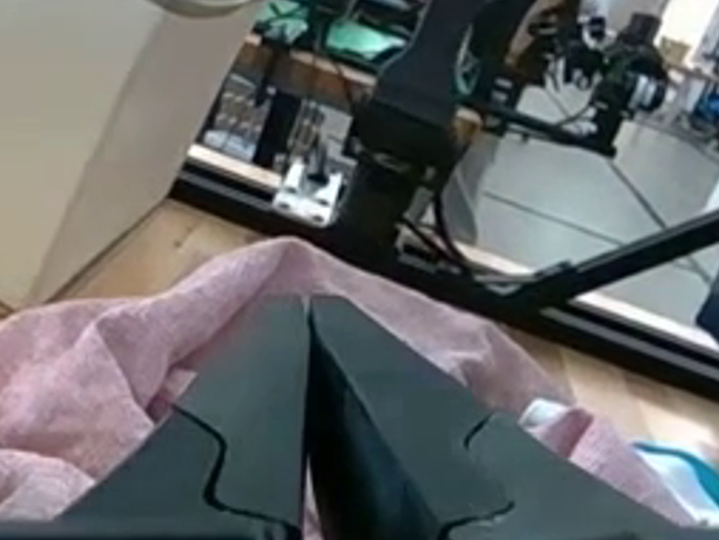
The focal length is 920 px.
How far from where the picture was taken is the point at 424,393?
0.081 m

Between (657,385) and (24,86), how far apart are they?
56.7 centimetres

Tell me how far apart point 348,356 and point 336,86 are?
1.774m

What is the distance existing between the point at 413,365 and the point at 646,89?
179.6 cm

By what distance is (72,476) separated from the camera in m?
0.262

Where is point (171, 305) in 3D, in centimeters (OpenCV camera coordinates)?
(-7.6, 1.4, 36.5)

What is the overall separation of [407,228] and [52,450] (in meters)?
0.535

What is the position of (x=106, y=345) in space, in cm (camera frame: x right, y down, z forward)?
(-9.4, 2.8, 33.6)

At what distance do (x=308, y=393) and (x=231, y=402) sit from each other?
1.0 centimetres

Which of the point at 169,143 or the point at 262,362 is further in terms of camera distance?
the point at 169,143

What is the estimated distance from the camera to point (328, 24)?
207.2 centimetres

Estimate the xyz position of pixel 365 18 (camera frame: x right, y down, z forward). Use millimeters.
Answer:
(11, -646, 2343)

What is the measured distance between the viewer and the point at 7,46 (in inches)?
17.83

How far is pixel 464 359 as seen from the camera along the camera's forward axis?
18.92 inches

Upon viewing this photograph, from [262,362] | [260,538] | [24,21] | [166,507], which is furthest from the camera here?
[24,21]

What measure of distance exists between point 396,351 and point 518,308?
2.366 feet

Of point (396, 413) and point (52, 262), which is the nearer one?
point (396, 413)

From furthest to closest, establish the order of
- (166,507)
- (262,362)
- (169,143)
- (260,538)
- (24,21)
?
(169,143) > (24,21) > (262,362) > (166,507) > (260,538)

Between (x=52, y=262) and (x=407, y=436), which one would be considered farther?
(x=52, y=262)

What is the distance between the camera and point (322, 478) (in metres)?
0.093

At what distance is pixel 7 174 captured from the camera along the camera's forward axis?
1.557ft

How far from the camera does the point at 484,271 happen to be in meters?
0.838

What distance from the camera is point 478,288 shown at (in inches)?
31.32
